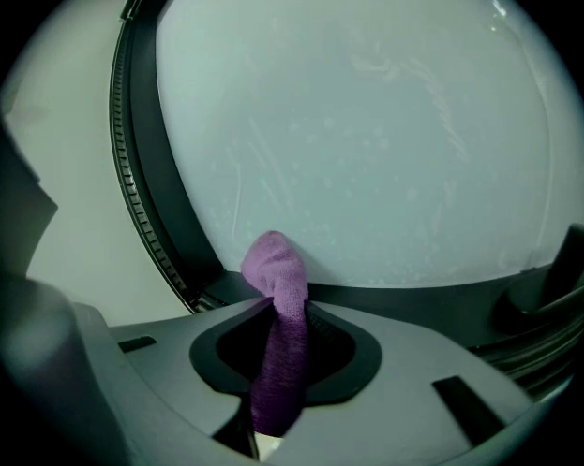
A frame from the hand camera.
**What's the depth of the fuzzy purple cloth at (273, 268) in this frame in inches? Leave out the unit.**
4.6

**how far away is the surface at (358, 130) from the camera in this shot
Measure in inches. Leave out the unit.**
2.6

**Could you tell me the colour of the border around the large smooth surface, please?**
Dark grey or black.

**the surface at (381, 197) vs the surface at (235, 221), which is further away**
surface at (235, 221)

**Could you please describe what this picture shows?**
A wide-angle view from a gripper shows a soft purple fabric item at the gripper's opening, in front of a pale, smooth, scuffed surface with a dark border.

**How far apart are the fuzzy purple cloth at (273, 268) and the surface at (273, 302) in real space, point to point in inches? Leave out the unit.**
1.1

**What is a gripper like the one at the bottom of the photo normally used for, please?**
It is normally used for grasping and moving objects.

